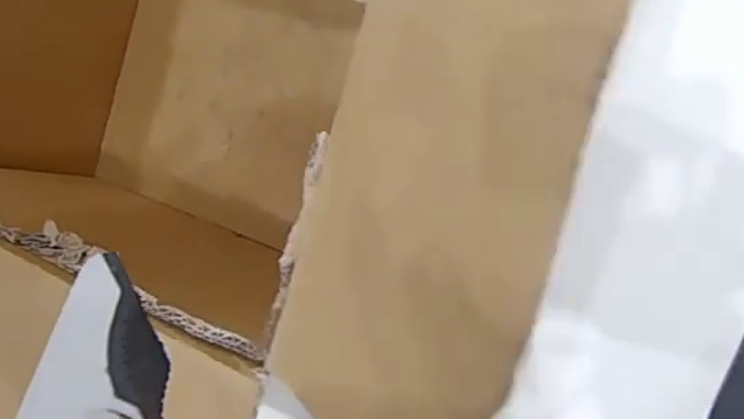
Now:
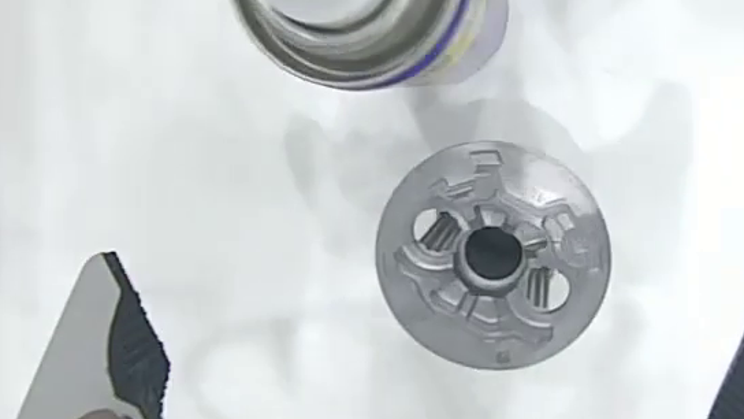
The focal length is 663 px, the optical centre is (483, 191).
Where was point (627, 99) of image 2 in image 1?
out of view
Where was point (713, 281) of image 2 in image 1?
out of view
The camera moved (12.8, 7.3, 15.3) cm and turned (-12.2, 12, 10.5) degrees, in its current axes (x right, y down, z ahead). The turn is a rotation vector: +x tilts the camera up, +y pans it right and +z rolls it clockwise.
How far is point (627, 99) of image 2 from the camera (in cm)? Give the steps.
In image 1: out of view, so can't triangulate
Depth by eye ≈ 20.5 cm
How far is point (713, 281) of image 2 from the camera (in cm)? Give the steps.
In image 1: out of view, so can't triangulate
Depth by eye ≈ 21.4 cm
